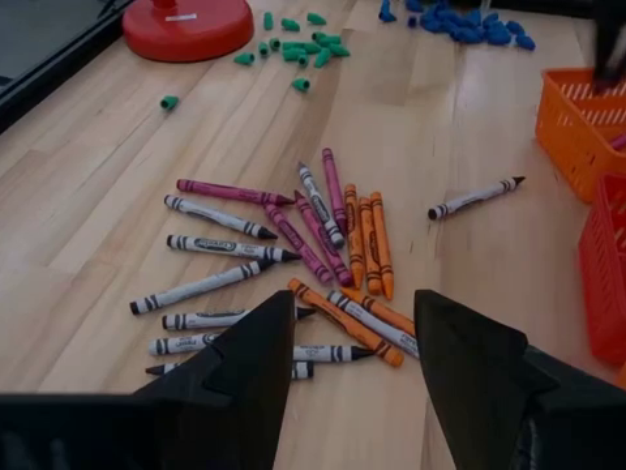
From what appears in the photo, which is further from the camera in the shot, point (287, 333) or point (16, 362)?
point (16, 362)

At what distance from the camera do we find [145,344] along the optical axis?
249mm

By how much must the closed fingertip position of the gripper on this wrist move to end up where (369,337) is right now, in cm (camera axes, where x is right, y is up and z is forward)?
(2.0, -4.0, 13.7)

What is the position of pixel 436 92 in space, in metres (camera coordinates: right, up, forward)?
(0.125, 0.145, 0.426)

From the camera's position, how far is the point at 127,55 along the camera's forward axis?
1.553ft

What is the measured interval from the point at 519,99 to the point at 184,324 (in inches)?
14.90

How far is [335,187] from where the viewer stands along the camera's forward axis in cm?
32.6

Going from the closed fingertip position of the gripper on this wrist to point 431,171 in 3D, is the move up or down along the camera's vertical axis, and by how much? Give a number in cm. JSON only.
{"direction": "up", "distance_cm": 7.3}

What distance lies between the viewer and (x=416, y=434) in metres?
0.22

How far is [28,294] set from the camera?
0.27m

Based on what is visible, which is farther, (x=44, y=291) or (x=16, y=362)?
(x=44, y=291)

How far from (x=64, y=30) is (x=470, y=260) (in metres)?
2.77

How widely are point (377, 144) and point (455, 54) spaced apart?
19.6 centimetres

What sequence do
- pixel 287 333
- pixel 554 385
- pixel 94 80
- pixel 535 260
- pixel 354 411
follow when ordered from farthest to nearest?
pixel 94 80, pixel 535 260, pixel 354 411, pixel 287 333, pixel 554 385

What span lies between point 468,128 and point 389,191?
0.12 meters

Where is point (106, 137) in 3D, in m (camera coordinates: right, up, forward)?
(-0.182, 0.086, 0.376)

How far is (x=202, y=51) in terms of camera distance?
18.07 inches

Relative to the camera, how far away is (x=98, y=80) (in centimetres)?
44.0

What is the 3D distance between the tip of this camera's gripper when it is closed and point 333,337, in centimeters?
14.9

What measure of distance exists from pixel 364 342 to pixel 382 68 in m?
0.32

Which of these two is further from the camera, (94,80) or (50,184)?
(94,80)

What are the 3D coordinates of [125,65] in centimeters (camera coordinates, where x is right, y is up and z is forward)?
(-20.1, 18.2, 45.8)

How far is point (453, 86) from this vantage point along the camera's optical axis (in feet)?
1.42

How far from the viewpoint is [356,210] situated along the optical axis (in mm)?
313

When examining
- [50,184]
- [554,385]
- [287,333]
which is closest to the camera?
[554,385]

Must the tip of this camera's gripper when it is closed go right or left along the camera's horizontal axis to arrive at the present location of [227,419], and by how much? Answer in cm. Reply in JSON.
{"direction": "left", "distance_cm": 2.3}

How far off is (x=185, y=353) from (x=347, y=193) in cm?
16.1
